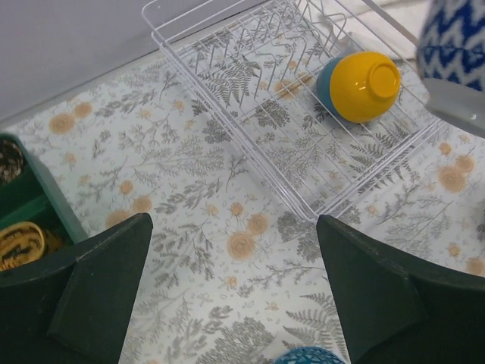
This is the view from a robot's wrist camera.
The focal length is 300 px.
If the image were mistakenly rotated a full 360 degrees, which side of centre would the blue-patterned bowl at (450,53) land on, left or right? Right.
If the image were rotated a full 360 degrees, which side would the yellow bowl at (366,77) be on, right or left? Right.
